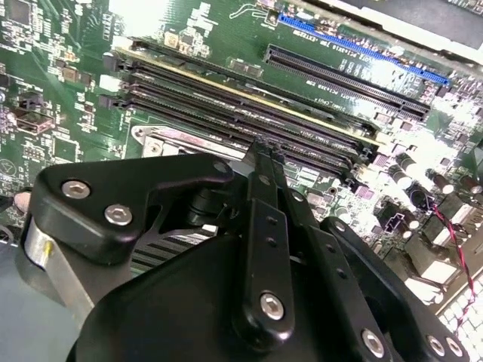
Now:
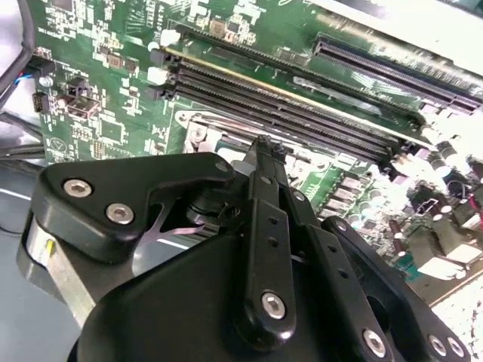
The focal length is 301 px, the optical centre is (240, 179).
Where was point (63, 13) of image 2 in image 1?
[20, 26]
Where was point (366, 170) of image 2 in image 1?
[329, 187]
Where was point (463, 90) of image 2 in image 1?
[411, 98]
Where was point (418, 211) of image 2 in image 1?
[386, 228]
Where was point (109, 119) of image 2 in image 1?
[62, 137]
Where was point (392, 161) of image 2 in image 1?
[352, 171]
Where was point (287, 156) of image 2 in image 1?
hidden
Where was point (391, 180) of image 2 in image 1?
[354, 192]
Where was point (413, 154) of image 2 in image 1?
[372, 161]
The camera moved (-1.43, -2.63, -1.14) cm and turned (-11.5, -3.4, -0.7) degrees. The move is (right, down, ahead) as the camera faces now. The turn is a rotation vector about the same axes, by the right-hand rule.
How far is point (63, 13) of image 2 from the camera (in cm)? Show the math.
Match in image 1: (20, 26)
Lens distortion: small
Without the rotation = (20, 26) rotated by (11.5, 3.4, 0.7) degrees = (22, -54)
Shift in y = -54 - 13 = -67 px
Pixels from centre = -54 - 179 = -233 px
Depth = (focal length × move down - pixels from centre × move ahead) / shift = (301 × (-2.63) - (-233) × (-1.14)) / (-67) = (-791.63 - 265.62) / (-67) = -1057.25 / (-67) = 15.8 cm
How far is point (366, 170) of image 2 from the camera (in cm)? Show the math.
Match in image 1: (329, 187)
Lens distortion: small
Without the rotation = (329, 187) rotated by (11.5, 3.4, 0.7) degrees = (351, 127)
Shift in y = 127 - 170 = -43 px
Pixels from centre = 127 - 179 = -52 px
Depth = (focal length × move down - pixels from centre × move ahead) / shift = (301 × (-2.63) - (-52) × (-1.14)) / (-43) = (-791.63 - 59.28) / (-43) = -850.91 / (-43) = 19.8 cm
